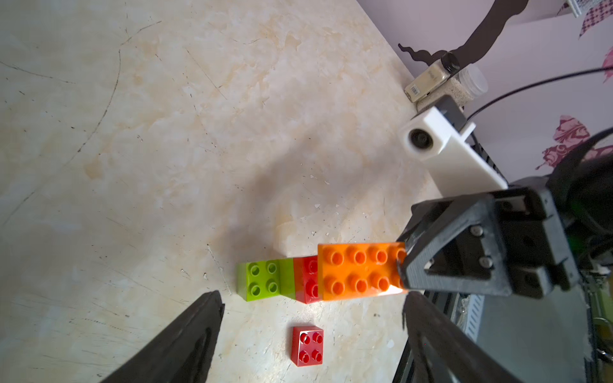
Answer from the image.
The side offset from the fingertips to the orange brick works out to 3.2 cm right.
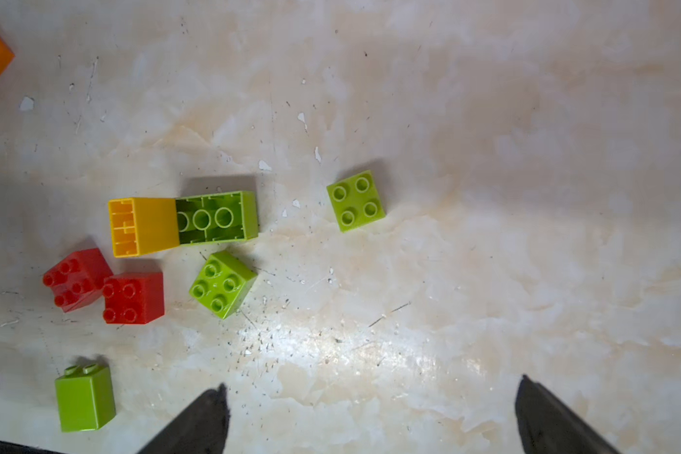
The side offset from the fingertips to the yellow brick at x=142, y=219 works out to 13.7 cm left.
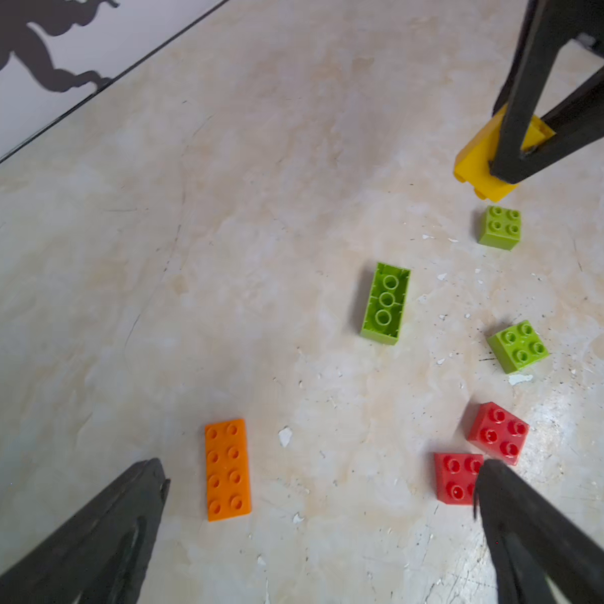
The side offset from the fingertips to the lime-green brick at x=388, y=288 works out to 6.9 cm right.
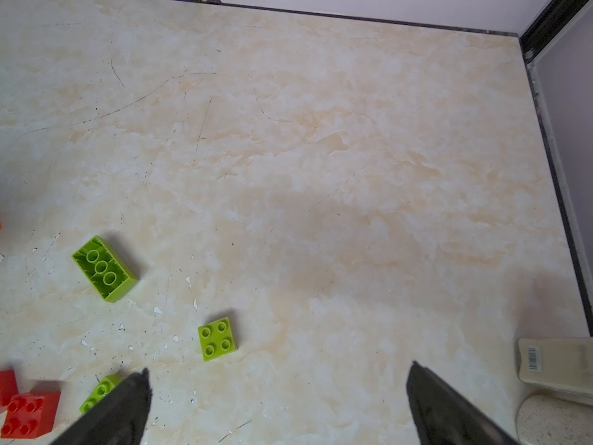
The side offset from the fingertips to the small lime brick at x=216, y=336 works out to 6.3 cm left.
